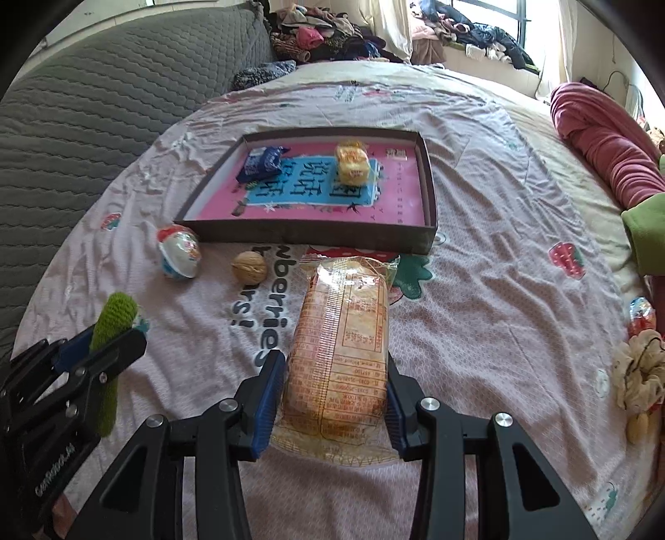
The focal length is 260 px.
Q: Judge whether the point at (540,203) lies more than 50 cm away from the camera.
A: Nope
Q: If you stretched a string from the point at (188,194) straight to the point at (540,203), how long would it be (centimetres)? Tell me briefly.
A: I get 54.7 cm.
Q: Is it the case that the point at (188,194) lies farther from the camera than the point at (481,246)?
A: Yep
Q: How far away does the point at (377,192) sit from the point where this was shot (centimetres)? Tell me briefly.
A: Roughly 29.1 cm.
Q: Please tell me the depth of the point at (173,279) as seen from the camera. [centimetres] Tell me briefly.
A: Looks like 24.8 cm.
